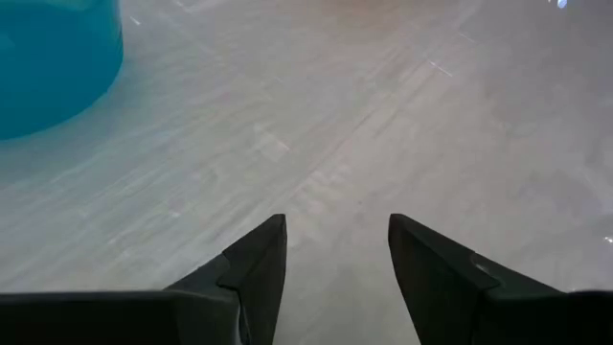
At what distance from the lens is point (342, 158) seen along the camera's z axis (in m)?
0.17

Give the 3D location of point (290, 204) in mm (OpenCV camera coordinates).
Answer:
(-9, 14, 146)

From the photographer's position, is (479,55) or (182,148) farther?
(479,55)

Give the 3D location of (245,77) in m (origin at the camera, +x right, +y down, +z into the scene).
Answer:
(-0.038, -0.059, 0.185)

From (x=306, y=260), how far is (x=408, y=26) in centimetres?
22.1

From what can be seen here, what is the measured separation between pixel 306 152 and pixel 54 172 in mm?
112

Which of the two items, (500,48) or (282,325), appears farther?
(500,48)

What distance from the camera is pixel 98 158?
5.37 inches

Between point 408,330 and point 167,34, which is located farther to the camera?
point 167,34

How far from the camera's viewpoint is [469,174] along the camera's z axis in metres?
0.18

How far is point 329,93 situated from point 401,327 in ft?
0.44

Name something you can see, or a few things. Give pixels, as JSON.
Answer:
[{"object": "cyan bowl", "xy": [53, 57]}]

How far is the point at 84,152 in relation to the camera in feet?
0.45

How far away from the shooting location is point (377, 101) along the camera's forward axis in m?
0.20

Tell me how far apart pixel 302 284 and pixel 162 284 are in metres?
0.05

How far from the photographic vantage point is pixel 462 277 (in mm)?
63

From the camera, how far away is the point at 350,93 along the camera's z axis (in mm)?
198

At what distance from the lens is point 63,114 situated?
14.5 cm
